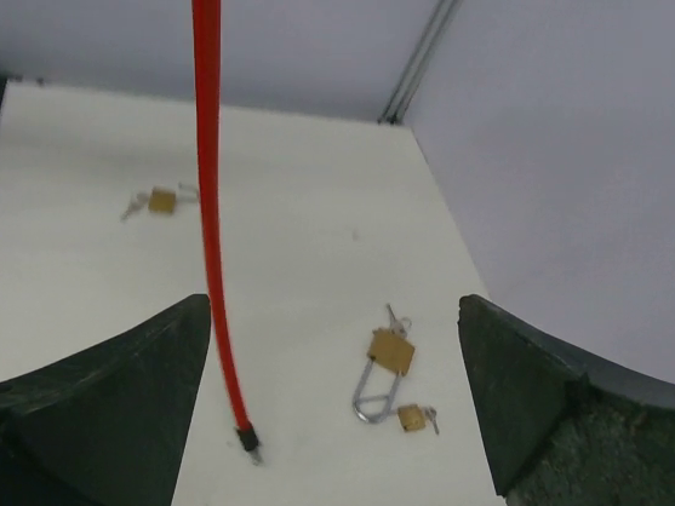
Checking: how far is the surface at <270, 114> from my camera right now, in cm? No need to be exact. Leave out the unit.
84

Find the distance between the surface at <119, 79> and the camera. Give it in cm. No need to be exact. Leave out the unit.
81

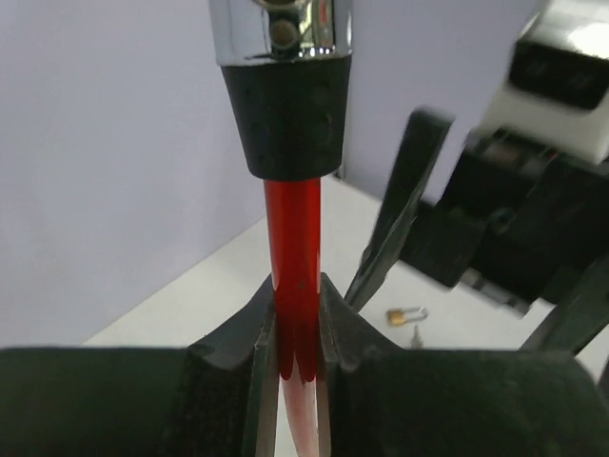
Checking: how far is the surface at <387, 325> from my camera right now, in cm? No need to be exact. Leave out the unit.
67

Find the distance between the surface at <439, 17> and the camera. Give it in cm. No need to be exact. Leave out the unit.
63

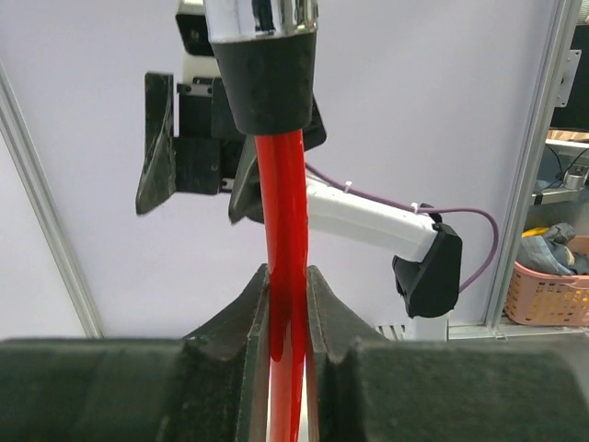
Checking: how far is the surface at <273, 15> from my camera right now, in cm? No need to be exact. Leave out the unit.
8

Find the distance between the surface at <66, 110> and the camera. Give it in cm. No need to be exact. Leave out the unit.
68

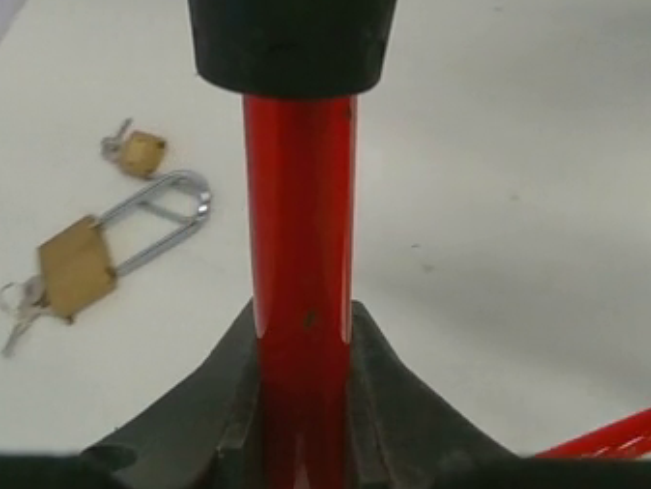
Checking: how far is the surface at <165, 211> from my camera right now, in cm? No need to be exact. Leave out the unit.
49

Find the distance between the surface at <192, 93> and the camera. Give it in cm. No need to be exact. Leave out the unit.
53

